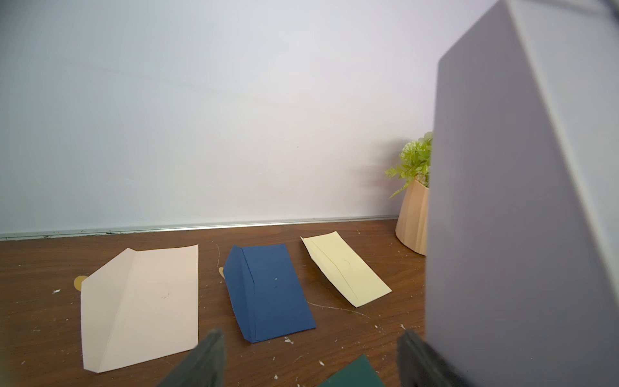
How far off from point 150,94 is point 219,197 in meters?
0.230

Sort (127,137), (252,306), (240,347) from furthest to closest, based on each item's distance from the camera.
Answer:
1. (127,137)
2. (252,306)
3. (240,347)

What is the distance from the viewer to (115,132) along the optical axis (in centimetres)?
40.5

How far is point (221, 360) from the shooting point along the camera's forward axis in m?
0.086

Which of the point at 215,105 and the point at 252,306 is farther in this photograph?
the point at 215,105

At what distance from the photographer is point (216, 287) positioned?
40.5 cm

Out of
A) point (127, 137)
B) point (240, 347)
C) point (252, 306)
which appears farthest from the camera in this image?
point (127, 137)

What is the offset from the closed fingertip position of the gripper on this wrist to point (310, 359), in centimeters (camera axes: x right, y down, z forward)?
(0.1, 16.3, 23.9)

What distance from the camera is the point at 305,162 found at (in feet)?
1.888

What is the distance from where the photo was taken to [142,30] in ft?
1.169

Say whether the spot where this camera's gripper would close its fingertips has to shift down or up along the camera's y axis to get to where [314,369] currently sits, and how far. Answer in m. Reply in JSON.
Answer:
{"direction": "down", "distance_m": 0.169}

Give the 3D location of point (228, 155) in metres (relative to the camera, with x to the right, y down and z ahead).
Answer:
(-0.187, -0.118, 0.498)

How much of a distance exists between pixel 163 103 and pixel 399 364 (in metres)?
0.515

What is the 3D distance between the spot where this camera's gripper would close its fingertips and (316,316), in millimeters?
325

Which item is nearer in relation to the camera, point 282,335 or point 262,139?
point 282,335

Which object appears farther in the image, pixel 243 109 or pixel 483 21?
pixel 243 109

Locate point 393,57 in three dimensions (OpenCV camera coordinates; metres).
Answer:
(0.204, -0.349, 0.528)

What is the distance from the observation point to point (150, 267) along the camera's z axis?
0.411 metres

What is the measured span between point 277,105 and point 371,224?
43.8 cm

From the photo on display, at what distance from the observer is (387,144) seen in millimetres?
646

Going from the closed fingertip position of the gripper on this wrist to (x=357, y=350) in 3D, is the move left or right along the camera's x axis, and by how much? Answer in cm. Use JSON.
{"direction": "right", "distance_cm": 7.8}

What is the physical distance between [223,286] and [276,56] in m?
0.437

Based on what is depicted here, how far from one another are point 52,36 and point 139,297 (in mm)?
394

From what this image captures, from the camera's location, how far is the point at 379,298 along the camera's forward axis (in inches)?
18.08

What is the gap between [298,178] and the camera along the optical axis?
1.941ft

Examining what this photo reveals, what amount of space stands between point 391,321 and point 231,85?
537mm

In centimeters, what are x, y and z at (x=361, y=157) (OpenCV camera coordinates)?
(15.1, -14.4, 63.4)
